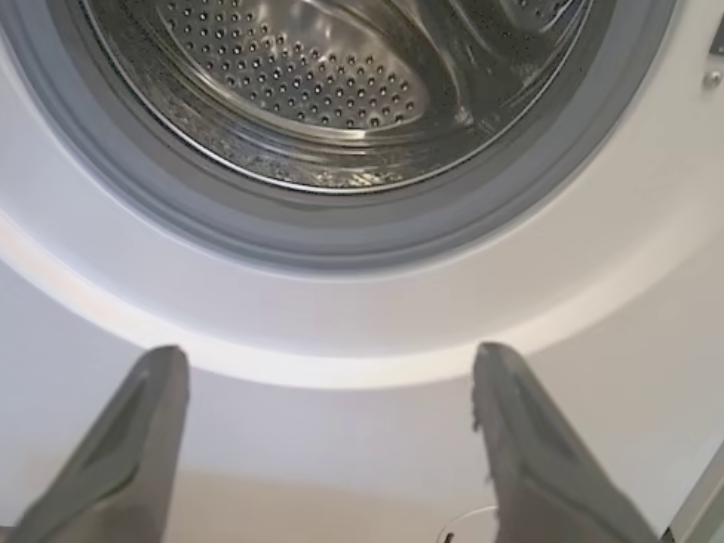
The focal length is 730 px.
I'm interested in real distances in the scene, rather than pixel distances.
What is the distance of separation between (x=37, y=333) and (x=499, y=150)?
0.306m

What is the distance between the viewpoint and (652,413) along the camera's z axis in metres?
0.474

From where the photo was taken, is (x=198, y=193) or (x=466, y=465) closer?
(x=198, y=193)

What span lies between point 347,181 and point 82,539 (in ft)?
1.273

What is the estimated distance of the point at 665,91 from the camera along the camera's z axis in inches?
14.67

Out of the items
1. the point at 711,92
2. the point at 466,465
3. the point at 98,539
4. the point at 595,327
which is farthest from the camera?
the point at 466,465

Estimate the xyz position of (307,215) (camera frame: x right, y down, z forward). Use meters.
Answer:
(-0.033, -0.033, 0.440)

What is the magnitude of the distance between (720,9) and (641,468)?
0.305m

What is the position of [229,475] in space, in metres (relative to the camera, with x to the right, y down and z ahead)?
(-0.097, 0.149, 0.532)

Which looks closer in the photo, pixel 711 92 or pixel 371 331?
pixel 711 92

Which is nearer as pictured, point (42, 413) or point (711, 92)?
point (711, 92)

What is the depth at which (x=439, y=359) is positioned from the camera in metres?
0.472

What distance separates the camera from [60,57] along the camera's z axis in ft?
1.231

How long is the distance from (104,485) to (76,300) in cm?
39.7

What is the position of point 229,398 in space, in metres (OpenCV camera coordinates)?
(-0.089, 0.084, 0.486)

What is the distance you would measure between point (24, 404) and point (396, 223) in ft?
0.946

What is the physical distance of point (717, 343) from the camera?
0.440 meters

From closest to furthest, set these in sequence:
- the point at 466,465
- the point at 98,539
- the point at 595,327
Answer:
1. the point at 98,539
2. the point at 595,327
3. the point at 466,465

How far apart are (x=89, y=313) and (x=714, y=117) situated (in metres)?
0.372

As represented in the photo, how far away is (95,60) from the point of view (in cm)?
38.5

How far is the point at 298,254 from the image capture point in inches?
17.48

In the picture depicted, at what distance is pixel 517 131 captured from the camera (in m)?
0.404

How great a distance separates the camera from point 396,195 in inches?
17.13
